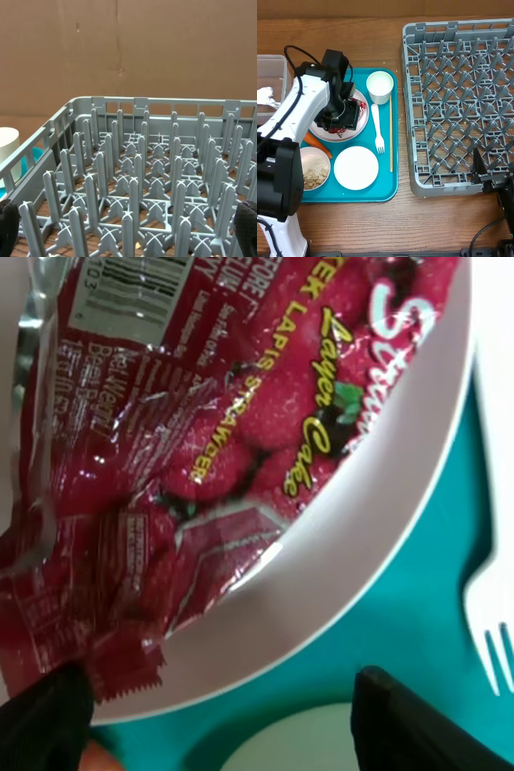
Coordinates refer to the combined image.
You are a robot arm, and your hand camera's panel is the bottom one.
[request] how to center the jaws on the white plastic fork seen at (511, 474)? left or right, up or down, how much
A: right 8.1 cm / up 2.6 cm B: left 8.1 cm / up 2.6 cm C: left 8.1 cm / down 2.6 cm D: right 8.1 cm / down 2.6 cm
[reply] A: right 8.1 cm / up 2.6 cm
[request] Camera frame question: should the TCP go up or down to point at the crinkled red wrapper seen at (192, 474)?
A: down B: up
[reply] B: up
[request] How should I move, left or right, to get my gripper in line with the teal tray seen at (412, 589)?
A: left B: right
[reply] B: right
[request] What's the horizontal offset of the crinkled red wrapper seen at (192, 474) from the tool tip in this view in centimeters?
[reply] Left 0.5 cm
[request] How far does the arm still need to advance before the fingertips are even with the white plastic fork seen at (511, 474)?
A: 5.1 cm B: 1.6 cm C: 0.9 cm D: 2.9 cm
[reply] A: 5.1 cm
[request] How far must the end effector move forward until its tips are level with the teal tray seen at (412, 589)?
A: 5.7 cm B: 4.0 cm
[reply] A: 5.7 cm
